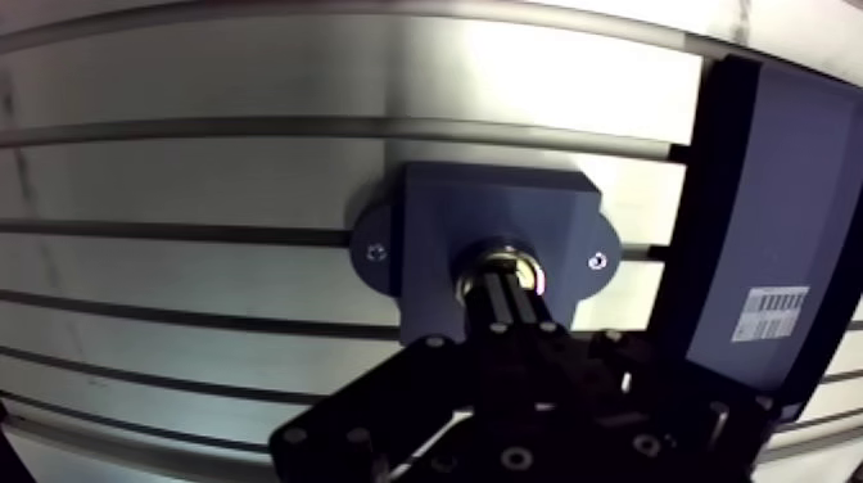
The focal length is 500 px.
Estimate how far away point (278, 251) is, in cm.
21.7
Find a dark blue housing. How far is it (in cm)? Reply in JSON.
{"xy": [495, 206], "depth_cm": 18.0}
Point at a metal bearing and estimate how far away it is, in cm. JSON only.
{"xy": [501, 251], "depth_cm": 18.2}
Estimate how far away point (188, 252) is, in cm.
21.8
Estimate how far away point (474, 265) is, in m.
0.18
